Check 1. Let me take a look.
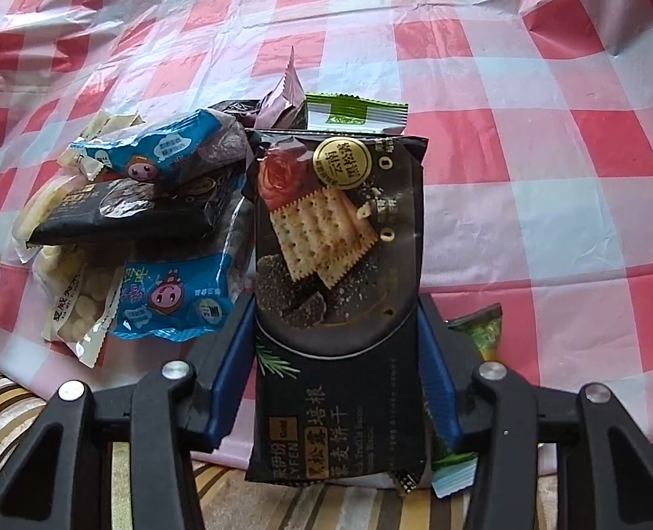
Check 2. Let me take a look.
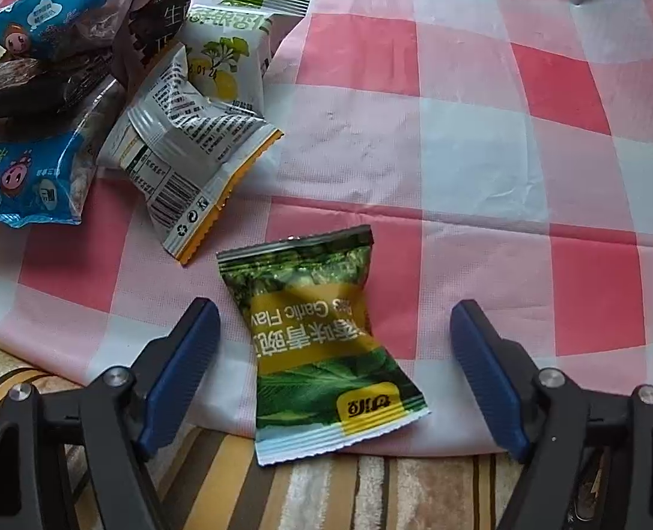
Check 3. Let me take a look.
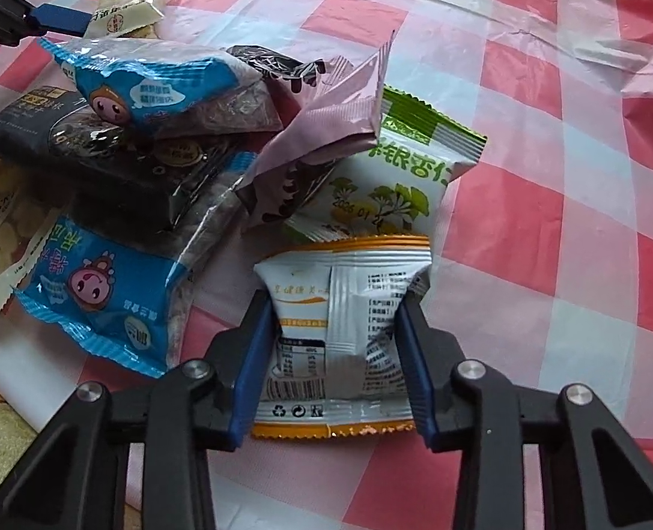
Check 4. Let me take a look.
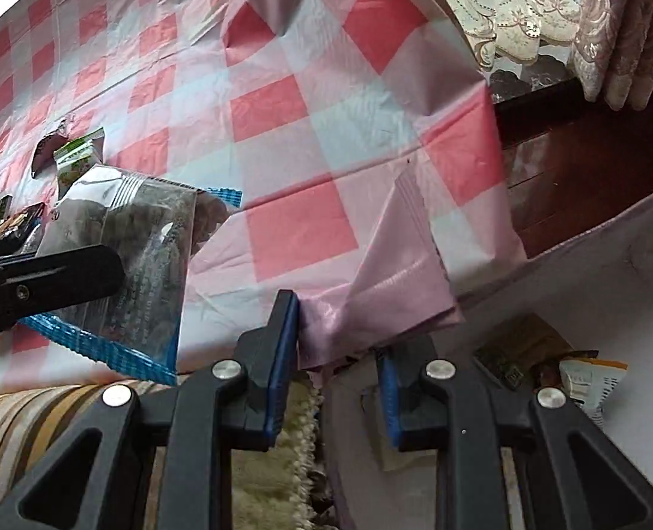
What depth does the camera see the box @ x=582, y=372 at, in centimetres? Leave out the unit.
21.8
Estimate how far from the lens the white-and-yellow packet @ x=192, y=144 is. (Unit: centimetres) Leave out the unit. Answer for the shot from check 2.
11.5
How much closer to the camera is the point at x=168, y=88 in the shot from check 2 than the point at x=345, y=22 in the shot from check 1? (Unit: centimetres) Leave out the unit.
14.8
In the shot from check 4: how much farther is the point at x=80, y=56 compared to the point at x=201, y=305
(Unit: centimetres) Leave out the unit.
18.5
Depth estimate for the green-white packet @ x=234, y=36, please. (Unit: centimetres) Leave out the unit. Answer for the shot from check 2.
12.3
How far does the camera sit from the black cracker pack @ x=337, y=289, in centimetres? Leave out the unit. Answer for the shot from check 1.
11.1
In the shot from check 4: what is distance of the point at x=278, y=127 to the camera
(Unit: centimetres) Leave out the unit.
23.9
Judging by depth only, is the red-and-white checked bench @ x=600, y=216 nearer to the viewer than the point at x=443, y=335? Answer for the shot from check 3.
No
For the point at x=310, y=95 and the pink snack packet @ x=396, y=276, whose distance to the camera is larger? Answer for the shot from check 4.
point at x=310, y=95
